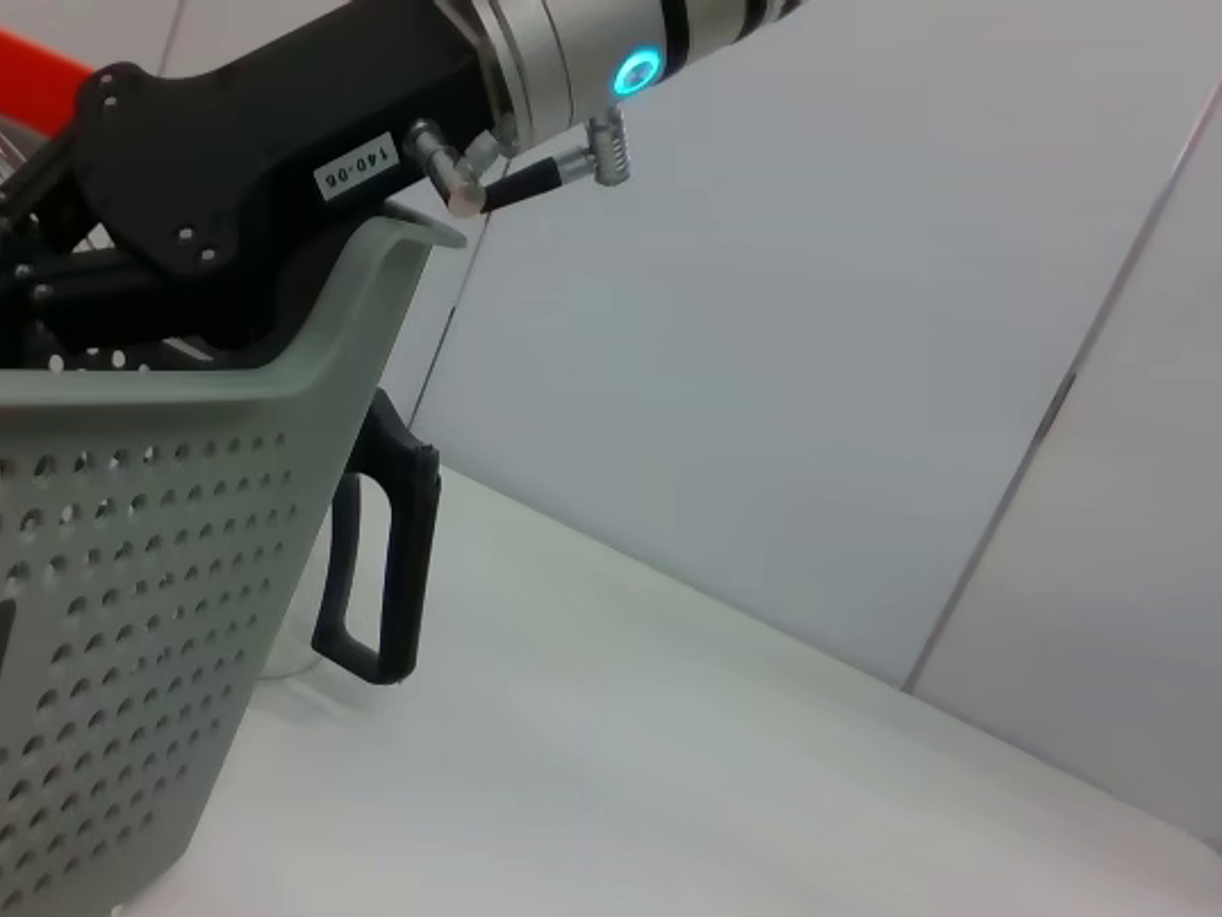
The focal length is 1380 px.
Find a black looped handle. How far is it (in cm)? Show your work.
Pixel: (390, 456)
Endpoints: (360, 677), (398, 418)
Apparent span = √((398 − 360)² + (677 − 418)²) = 262 px
Physical span ≈ 10.0 cm
Distance from the camera = focal length × physical span ÷ apparent span = 1380 × 10.0 ÷ 262 = 52.7 cm
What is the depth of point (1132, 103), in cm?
81.4
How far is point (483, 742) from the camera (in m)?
0.563
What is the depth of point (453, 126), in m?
0.314
